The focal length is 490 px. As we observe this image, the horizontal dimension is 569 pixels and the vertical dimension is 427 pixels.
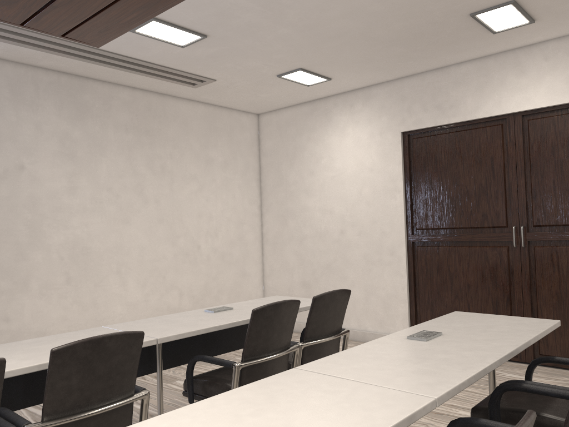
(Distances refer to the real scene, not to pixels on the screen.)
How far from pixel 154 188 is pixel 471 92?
3.50 metres

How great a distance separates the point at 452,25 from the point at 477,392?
2.93 metres

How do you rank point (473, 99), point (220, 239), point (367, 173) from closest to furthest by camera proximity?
1. point (473, 99)
2. point (367, 173)
3. point (220, 239)

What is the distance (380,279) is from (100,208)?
10.2ft

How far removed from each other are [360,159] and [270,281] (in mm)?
2099

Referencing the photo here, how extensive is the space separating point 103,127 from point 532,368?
4.43m

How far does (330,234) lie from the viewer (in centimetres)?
601

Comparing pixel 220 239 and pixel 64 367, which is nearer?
pixel 64 367

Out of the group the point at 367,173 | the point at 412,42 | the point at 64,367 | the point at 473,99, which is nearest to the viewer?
the point at 64,367

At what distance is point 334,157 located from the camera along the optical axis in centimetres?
598

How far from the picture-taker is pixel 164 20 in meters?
3.74

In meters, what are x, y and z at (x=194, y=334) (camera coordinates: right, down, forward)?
(-0.49, 0.66, 2.68)

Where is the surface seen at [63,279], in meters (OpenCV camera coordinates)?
(-2.13, 0.63, 4.74)

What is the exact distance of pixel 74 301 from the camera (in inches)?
189

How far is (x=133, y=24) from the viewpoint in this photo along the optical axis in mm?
2701

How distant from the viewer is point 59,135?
4779mm

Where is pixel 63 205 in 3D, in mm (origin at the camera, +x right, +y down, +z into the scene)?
(-2141, -80, 4776)

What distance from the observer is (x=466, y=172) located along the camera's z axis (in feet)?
16.2

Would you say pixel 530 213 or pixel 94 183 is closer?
pixel 530 213

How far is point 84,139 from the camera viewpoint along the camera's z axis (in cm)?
496

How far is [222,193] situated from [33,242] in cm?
238

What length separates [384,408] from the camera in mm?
1433

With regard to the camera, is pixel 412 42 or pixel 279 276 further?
pixel 279 276
